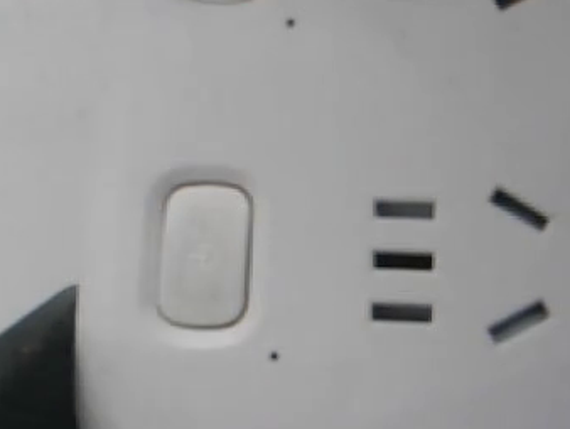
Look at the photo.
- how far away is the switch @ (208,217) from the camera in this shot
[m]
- Roughly 0.098 metres
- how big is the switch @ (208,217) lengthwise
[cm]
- Roughly 1.7 centimetres
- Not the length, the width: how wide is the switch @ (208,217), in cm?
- Roughly 1.0 centimetres
